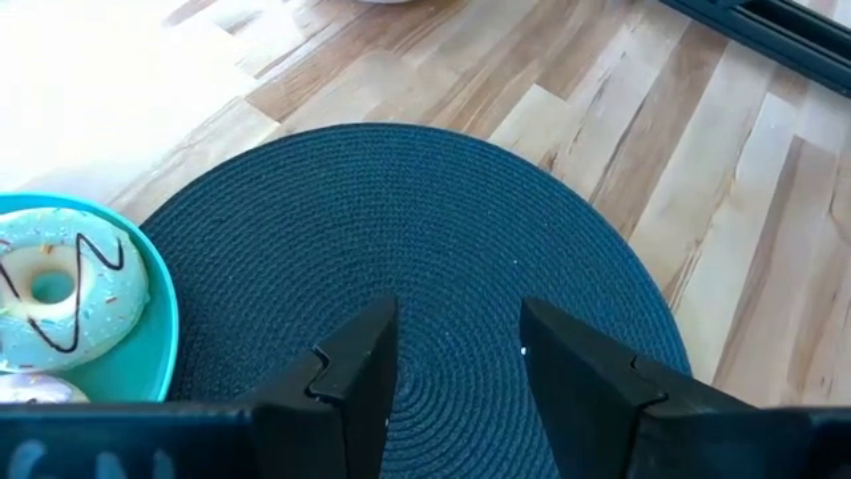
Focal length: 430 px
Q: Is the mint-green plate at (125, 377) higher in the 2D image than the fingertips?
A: No.
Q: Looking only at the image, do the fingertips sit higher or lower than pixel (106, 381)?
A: Higher.
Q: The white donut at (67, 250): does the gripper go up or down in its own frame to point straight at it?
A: Down.
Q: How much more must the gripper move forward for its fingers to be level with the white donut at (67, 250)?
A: Around 0.115 m.
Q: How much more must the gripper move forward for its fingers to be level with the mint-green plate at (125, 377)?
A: Around 0.098 m.
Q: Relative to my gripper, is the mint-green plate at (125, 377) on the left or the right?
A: Left.
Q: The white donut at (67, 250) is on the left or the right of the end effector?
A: Left.
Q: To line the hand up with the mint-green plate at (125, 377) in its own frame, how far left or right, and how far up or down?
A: 0.177 m left, 0.094 m down.
